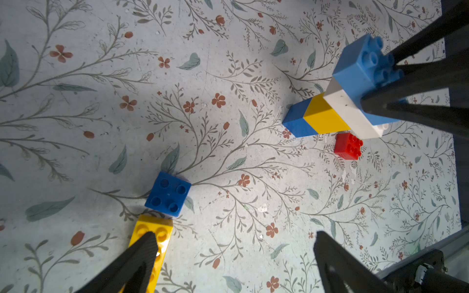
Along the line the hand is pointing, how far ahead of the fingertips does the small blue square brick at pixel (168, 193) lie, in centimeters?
5.5 cm forward.
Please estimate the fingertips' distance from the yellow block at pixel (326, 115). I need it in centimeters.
I estimate 14.4 cm.
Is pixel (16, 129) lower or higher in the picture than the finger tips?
In the picture, pixel (16, 129) appears higher than the finger tips.
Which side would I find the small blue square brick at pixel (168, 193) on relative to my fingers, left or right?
Left, that's it.
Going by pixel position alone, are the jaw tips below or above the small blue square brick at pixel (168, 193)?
The jaw tips appear below the small blue square brick at pixel (168, 193) in the shot.
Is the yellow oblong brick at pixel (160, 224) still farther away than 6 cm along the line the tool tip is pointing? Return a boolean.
false
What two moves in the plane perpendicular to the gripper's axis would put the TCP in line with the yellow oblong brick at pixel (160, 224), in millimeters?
It's 67 mm to the left and 39 mm down.
